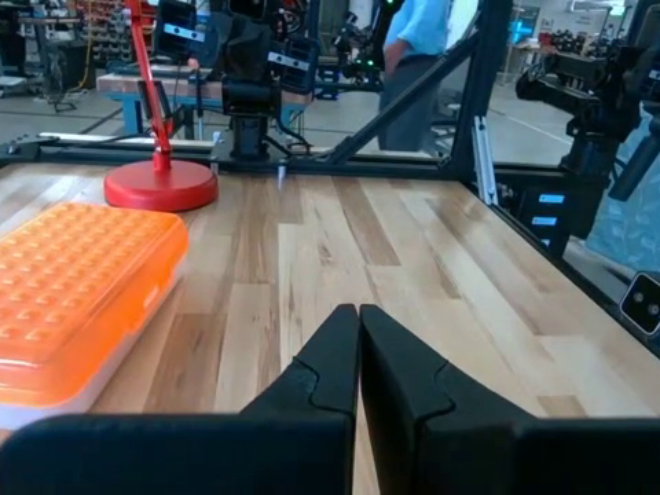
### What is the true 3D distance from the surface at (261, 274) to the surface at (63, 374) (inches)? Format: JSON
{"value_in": 8.7}

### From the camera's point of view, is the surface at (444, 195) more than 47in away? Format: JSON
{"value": false}

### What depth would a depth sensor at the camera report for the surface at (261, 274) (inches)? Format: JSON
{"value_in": 17.7}

